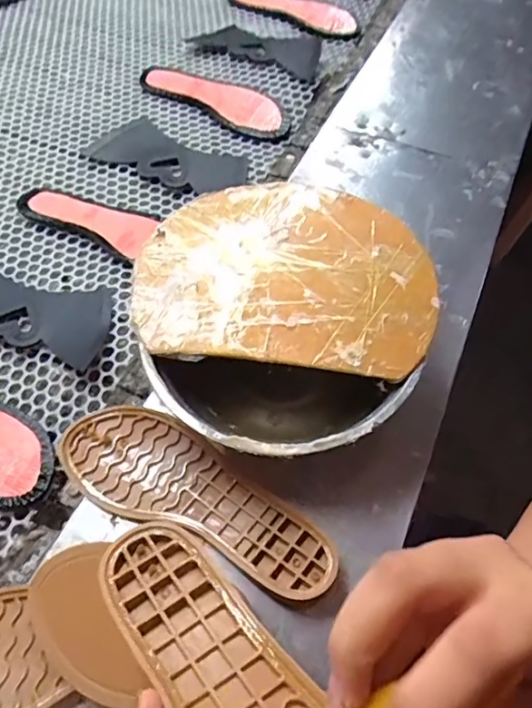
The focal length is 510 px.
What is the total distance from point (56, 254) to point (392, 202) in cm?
37.5

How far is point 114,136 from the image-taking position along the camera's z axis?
68.2cm

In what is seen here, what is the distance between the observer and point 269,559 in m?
0.35

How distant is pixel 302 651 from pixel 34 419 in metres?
0.30

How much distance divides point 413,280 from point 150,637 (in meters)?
0.32

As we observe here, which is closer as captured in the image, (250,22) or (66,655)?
(66,655)

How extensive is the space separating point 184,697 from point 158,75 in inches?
29.99

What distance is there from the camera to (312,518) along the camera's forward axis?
1.251ft

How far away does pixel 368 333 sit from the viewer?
39.0 cm

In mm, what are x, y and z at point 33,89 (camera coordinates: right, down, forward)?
(-329, -374, 737)

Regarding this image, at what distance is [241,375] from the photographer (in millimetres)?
420

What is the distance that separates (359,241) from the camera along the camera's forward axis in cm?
44.2

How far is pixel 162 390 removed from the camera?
14.78 inches

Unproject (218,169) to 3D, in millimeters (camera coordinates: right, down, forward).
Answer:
(-59, -229, 641)

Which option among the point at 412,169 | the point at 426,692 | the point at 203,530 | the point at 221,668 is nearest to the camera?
the point at 426,692

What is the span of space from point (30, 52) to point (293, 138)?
0.44 metres

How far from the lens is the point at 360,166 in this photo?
2.023 ft

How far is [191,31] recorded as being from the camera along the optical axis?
833mm

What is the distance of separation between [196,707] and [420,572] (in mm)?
126

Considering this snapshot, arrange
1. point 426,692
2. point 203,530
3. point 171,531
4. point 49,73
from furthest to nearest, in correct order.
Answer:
point 49,73 → point 203,530 → point 171,531 → point 426,692

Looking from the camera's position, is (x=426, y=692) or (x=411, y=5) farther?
(x=411, y=5)

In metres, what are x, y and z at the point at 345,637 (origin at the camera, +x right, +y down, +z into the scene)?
(0.026, 0.093, 0.165)

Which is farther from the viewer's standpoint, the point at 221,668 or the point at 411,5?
the point at 411,5
